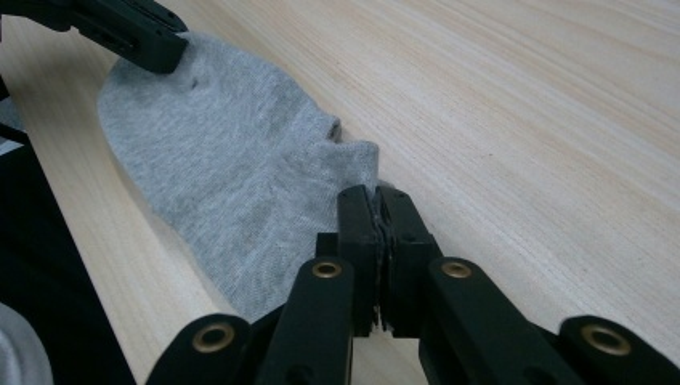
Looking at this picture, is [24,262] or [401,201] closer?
[401,201]

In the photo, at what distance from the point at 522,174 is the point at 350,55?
0.104m

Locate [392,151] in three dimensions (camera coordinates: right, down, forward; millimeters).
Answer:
(23, -18, 156)

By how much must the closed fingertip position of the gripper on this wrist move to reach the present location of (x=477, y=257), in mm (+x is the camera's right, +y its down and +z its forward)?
(43, 18, 18)

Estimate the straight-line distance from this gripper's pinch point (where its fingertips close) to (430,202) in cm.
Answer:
4.1

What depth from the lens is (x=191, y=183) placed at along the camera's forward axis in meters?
0.147

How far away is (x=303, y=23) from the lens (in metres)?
0.201

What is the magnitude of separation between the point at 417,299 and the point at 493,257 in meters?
0.067

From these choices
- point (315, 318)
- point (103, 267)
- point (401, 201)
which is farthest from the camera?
point (103, 267)

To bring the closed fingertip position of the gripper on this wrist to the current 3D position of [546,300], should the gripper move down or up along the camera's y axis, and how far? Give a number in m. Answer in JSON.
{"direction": "down", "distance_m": 0.031}

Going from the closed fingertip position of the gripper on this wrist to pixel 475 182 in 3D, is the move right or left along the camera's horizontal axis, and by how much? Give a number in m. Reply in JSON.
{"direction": "right", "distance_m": 0.047}

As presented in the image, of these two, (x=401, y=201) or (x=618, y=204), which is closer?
(x=401, y=201)

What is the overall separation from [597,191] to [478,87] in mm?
67

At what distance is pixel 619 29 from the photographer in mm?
167

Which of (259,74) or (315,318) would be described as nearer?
(315,318)

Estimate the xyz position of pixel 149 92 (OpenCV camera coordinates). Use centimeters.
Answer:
(-9.5, -5.0, 17.5)

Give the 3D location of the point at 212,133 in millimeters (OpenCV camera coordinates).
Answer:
(-59, -27, 162)

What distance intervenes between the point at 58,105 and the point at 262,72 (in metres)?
0.136

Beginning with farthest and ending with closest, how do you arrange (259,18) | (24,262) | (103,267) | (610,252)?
(24,262), (259,18), (103,267), (610,252)

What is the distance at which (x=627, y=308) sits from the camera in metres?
0.116

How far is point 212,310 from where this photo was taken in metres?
0.130

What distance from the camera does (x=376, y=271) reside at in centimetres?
8.1

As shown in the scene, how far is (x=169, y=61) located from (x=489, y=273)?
0.560 feet

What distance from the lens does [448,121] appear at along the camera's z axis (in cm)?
15.8

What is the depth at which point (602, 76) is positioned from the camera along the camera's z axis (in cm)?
15.7

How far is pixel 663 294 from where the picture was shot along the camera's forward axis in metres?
0.116
